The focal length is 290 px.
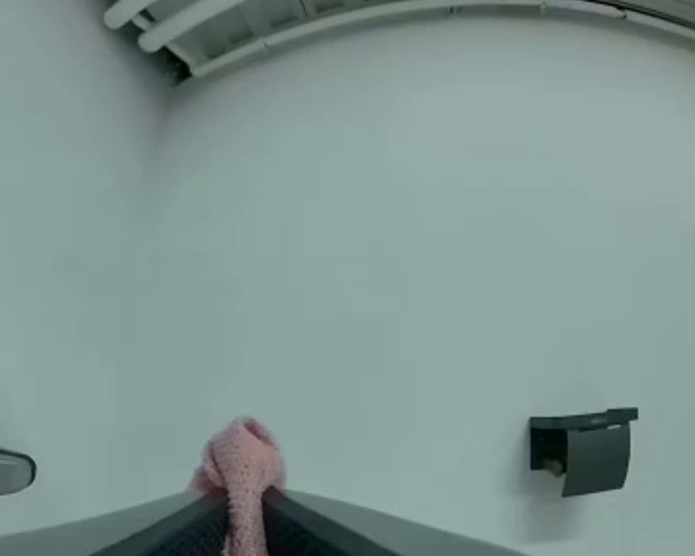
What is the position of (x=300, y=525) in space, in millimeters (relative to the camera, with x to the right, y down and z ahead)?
(-9, 70, 66)

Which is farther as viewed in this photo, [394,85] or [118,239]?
[394,85]

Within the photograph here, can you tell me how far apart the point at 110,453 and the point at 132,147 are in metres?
1.092

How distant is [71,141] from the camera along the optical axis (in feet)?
2.079

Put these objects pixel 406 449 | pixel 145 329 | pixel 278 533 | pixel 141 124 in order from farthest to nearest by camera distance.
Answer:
1. pixel 141 124
2. pixel 145 329
3. pixel 406 449
4. pixel 278 533

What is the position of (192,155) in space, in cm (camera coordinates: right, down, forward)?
(-55.7, -50.2, 103.2)

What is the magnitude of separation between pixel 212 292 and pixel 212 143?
0.636 metres

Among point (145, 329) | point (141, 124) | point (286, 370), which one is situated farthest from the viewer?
point (141, 124)

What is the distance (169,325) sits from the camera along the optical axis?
73.4 centimetres

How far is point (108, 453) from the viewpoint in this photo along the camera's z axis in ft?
1.796

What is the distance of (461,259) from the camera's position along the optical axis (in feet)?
2.265

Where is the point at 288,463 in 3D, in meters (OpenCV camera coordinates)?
(-0.106, 0.392, 0.545)

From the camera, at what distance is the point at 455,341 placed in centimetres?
61.7

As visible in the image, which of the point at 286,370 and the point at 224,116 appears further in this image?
the point at 224,116

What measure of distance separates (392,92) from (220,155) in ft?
2.011

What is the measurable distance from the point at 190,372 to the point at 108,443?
35.1 centimetres

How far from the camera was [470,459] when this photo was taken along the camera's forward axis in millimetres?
515

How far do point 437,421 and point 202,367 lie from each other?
0.565 m

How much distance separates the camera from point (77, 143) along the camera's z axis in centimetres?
65.4

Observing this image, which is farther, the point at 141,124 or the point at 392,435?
the point at 141,124

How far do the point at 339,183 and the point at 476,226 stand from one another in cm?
36.0

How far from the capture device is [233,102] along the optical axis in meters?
1.115

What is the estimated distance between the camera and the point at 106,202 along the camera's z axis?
2.462ft
